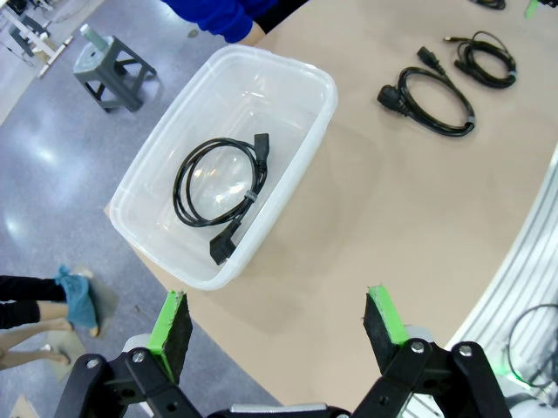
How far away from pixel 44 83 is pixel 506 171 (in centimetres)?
328.2

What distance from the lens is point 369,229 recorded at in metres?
0.45

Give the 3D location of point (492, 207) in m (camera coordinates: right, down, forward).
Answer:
(0.342, -0.012, 0.423)

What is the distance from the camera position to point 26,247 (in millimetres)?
1720

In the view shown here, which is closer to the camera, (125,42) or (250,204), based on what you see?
(250,204)

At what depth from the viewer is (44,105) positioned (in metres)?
2.05

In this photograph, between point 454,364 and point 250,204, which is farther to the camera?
point 250,204

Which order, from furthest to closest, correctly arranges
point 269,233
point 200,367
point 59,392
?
point 59,392 > point 200,367 > point 269,233

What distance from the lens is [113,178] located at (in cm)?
167.2

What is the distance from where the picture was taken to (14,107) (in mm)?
2213

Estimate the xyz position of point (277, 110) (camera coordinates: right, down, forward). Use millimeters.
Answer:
(0, -176, 512)

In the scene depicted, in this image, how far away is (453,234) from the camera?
427mm

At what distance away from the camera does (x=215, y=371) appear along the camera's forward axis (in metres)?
1.31

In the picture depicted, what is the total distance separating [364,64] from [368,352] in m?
0.49

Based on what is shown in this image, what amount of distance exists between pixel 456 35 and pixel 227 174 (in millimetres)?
549

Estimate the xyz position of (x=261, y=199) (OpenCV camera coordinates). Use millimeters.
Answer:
(-25, -24, 488)

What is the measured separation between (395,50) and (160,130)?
0.45m

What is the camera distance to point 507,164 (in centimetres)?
43.3

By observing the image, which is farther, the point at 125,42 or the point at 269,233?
the point at 125,42

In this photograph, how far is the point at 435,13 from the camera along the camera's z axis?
0.53 m

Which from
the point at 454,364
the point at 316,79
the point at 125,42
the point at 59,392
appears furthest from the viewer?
the point at 125,42

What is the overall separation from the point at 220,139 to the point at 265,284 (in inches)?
9.27

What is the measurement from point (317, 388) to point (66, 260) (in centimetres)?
180.5
